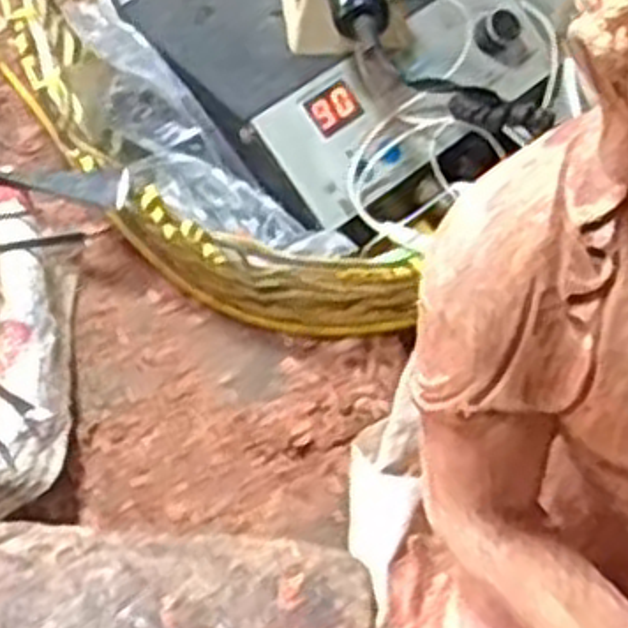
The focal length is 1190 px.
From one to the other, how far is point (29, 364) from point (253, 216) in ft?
0.432

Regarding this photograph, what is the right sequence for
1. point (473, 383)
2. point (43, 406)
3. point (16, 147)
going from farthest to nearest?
point (16, 147) → point (43, 406) → point (473, 383)

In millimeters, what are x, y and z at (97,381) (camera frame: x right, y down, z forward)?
(-106, 33, 586)

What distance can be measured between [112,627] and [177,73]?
273 mm

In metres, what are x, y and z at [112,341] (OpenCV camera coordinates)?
(-0.101, 0.014, 0.597)

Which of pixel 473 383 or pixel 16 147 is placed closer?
pixel 473 383

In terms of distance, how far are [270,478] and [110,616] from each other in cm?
14.4

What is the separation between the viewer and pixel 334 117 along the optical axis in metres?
0.582

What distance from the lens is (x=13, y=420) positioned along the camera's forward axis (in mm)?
496

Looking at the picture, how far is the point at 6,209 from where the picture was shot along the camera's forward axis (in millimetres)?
555

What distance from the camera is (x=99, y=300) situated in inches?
23.92

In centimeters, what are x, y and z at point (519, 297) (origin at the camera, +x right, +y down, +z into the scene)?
(4.7, -0.4, 27.6)

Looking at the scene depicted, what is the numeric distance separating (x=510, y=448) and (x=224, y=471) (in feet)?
0.893

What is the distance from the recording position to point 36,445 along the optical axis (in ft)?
1.648

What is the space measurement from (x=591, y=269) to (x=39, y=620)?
10.00 inches

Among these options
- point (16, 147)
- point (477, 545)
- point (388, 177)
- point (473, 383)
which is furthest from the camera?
point (16, 147)

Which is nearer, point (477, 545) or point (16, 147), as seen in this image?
point (477, 545)

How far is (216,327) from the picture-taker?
1.950 feet

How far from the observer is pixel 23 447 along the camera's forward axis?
0.497m

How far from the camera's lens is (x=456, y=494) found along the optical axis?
323 millimetres

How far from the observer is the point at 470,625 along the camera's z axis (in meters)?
0.347

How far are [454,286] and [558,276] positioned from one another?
24 millimetres

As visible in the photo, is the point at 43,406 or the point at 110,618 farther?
the point at 43,406
